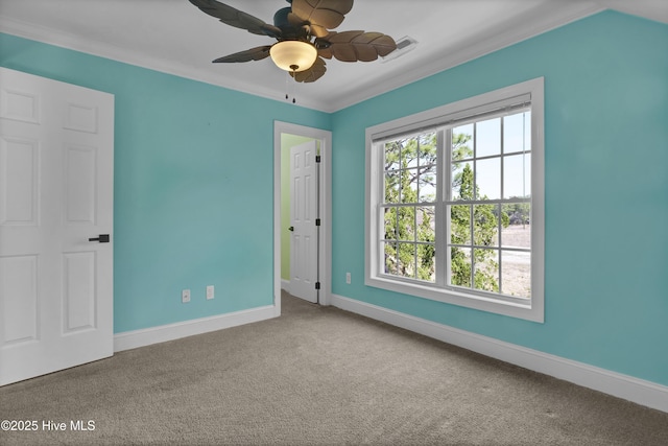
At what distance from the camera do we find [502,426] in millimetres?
1902

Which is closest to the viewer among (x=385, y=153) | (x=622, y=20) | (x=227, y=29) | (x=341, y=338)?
(x=622, y=20)

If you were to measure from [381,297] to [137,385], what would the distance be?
2.39 m

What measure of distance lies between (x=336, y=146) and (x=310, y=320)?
7.07 feet

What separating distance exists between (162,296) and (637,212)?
369 centimetres

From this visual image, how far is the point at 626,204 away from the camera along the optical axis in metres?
2.17

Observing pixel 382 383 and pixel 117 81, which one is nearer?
pixel 382 383

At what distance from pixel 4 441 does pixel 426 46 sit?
3.73 meters

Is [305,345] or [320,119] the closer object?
[305,345]

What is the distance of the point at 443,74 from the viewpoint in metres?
3.20

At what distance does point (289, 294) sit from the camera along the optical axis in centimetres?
513

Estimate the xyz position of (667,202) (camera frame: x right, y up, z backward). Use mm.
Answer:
(1950, 122, -2027)

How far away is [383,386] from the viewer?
234 centimetres

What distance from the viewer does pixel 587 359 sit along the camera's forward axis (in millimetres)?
2332

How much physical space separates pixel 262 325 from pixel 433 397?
203cm

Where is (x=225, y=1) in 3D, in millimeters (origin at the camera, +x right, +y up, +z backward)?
(-702, 1437, -2252)

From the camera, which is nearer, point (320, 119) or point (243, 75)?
point (243, 75)

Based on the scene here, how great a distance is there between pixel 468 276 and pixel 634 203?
1.34 metres

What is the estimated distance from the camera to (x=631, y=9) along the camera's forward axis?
200cm

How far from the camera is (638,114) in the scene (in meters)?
2.13

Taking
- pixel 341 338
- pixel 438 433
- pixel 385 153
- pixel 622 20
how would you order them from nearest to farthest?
pixel 438 433 < pixel 622 20 < pixel 341 338 < pixel 385 153

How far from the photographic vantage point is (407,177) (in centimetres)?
367

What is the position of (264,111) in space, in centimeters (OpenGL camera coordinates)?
(-78, 125, -389)
